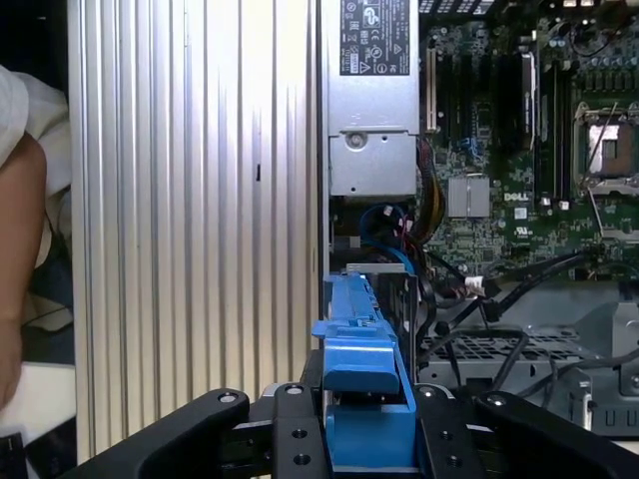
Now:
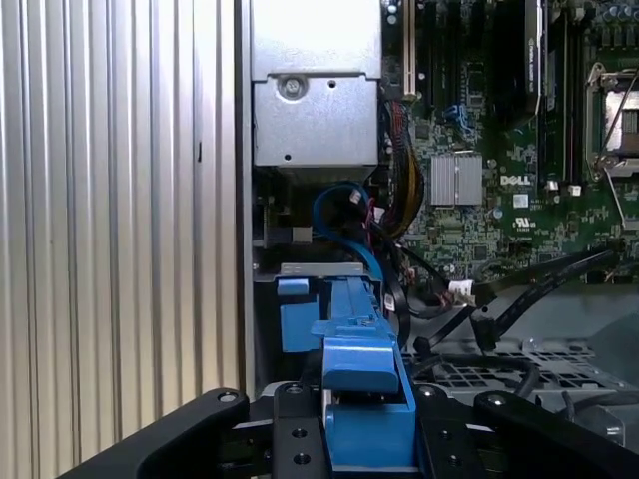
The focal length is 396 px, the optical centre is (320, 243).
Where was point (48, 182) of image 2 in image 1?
[136, 197]
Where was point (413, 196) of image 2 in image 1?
[437, 212]
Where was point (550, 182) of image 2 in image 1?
[544, 198]
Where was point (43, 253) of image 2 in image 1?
[132, 256]
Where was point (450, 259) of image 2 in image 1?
[463, 261]
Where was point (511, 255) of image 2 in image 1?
[513, 257]
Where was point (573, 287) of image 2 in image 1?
[563, 283]
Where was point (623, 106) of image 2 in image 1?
[602, 137]
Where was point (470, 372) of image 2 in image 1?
[480, 349]
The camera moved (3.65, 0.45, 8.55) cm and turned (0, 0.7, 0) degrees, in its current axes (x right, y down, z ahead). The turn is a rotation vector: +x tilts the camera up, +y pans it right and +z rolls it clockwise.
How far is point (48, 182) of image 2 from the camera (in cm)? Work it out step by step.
Match in image 1: (136, 197)
Lens distortion: small
With the camera's turn undone = (136, 197) rotated by (0, -0.7, 0) degrees = (130, 197)
Shift in x = 130 - 48 = 82 px
Pixels from centre = 130 - 320 = -190 px
Depth = (focal length * move right - pixels from centre * move ahead) / shift = (396 * 3.65 - (-190) * 8.55) / 82 = (1445.4 - (-1624.5)) / 82 = 3069.9 / 82 = 37.4 cm
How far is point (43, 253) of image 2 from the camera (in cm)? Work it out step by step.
Match in image 1: (132, 256)
Lens distortion: small
With the camera's turn undone = (132, 256) rotated by (0, -0.7, 0) degrees = (126, 256)
Shift in x = 126 - 43 = 83 px
Pixels from centre = 126 - 320 = -194 px
Depth = (focal length * move right - pixels from centre * move ahead) / shift = (396 * 3.65 - (-194) * 8.55) / 83 = (1445.4 - (-1658.7)) / 83 = 3104.1 / 83 = 37.4 cm
